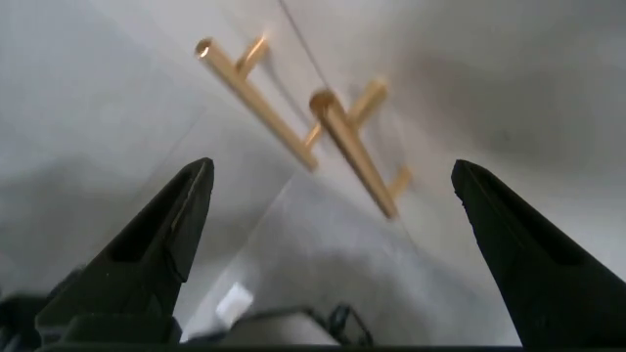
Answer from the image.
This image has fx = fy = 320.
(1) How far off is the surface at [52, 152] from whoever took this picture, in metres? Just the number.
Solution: 0.554
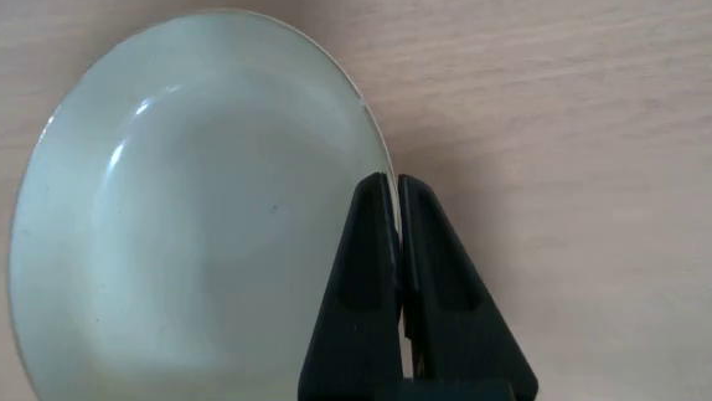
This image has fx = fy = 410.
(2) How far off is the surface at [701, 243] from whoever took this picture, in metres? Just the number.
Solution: 0.134
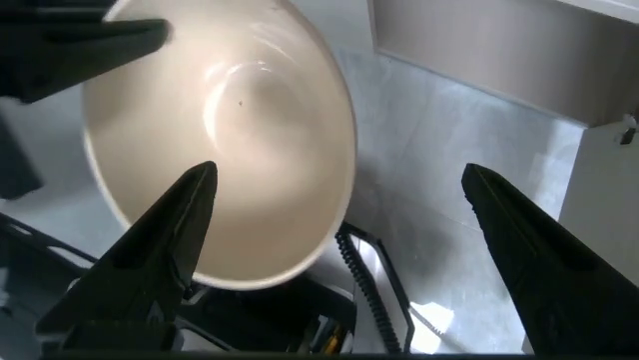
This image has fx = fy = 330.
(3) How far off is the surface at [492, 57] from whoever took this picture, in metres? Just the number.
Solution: 0.580
